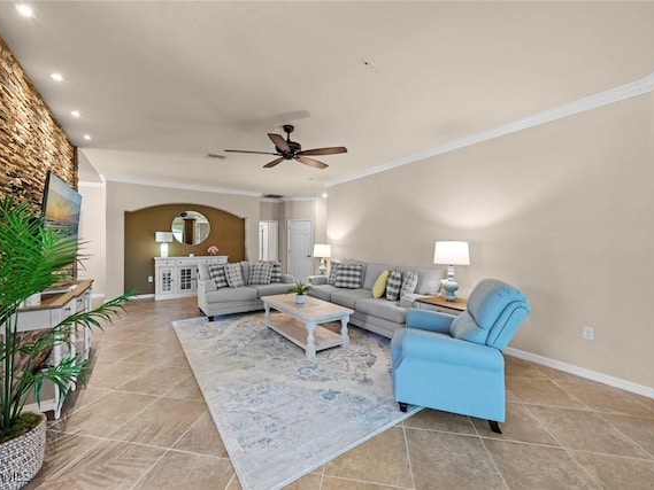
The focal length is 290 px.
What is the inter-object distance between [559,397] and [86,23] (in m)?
4.41

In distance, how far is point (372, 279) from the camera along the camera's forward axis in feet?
15.6

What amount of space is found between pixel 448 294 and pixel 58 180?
13.4ft

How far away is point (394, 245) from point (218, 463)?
3.94 metres

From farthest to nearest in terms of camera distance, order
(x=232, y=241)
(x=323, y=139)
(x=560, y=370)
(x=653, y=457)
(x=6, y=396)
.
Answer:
(x=232, y=241)
(x=323, y=139)
(x=560, y=370)
(x=653, y=457)
(x=6, y=396)

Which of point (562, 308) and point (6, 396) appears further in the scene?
point (562, 308)

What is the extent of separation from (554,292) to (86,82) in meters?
4.83

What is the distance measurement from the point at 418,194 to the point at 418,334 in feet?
9.55

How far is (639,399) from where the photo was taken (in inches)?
96.5

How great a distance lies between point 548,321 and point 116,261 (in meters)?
7.21

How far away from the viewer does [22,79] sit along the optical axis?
7.36ft

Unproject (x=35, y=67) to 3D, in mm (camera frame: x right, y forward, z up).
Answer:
(-2291, 2214, 1396)

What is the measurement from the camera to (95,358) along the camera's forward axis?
119 inches

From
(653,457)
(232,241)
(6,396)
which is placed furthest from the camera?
(232,241)

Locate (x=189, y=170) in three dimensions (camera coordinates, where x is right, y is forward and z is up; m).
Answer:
(-2.60, 5.38, 1.40)

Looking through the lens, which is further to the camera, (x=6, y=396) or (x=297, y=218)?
(x=297, y=218)

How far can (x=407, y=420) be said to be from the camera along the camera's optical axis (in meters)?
2.11

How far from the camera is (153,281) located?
21.1ft

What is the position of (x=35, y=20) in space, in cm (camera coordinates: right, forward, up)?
(-181, 175, 139)

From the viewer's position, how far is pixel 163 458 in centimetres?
168

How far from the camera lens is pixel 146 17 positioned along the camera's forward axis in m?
1.74

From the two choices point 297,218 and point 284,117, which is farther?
point 297,218

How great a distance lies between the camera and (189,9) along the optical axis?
5.50 feet
